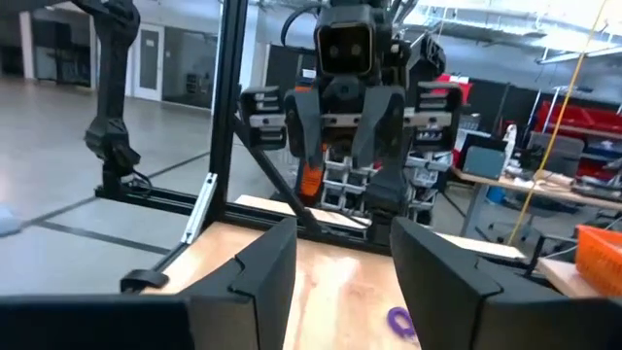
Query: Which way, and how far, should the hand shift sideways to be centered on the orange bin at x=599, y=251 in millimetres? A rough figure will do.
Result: Right 310 mm.
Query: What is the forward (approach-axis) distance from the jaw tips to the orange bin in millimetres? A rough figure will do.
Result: ~203 mm.
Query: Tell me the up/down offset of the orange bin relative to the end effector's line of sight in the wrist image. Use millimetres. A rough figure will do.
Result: Down 144 mm.
